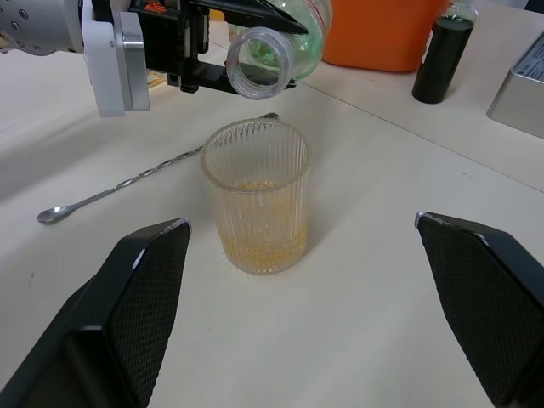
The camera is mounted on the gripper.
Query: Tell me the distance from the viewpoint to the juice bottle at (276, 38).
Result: 190 mm
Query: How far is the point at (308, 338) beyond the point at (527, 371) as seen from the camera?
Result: 157 mm
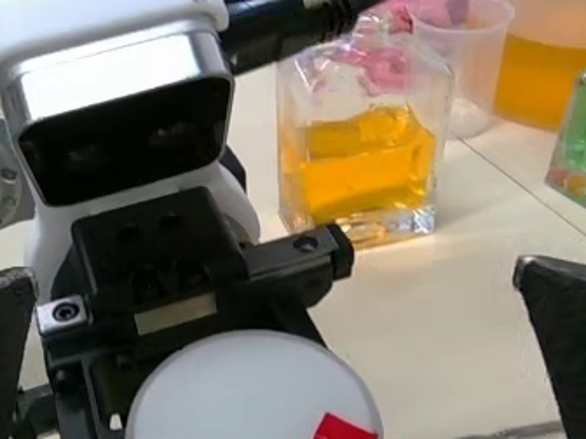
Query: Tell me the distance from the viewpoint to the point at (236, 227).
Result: 177 mm
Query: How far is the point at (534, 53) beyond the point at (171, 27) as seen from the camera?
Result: 409 mm
